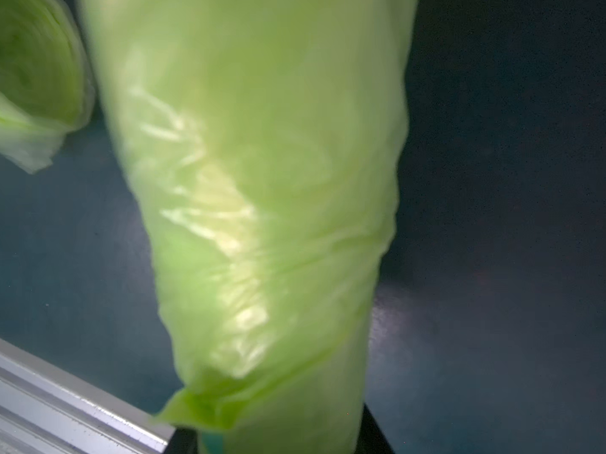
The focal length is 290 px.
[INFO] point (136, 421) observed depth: 16.0 cm
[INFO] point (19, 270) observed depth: 14.8 cm
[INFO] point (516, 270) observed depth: 13.3 cm
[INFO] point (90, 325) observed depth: 15.2 cm
